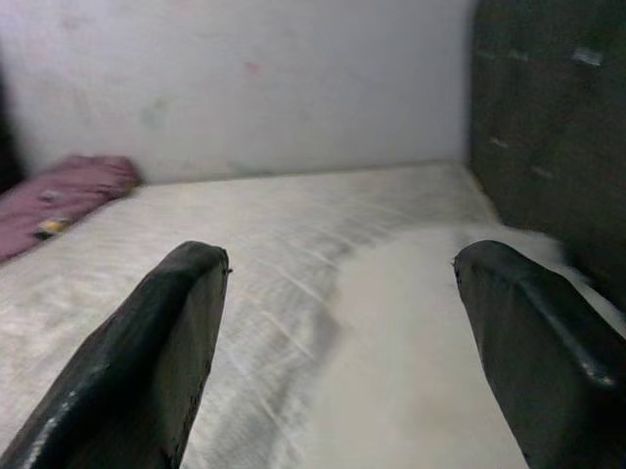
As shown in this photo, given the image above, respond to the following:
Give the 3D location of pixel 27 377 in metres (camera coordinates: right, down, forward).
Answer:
(-0.435, 0.225, 0.609)

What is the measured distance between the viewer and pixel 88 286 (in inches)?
33.46

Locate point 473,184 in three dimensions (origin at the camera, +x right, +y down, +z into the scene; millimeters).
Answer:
(432, -125, 1068)

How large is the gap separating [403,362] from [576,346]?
284 millimetres

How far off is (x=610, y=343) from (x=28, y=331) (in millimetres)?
891

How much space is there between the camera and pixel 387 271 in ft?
1.50

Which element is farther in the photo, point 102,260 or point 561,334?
point 102,260

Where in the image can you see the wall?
(245, 77)

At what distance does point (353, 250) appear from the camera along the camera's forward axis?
835 mm

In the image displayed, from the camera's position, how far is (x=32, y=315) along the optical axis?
0.78m

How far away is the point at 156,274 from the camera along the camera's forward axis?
76 mm

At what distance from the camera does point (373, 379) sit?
1.033 feet

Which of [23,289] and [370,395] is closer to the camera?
[370,395]

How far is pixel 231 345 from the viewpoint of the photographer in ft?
2.00

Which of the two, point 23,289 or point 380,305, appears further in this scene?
point 23,289

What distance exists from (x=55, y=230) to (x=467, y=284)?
4.464 feet

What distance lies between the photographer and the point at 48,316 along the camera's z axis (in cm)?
76.6

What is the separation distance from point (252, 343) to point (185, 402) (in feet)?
1.83
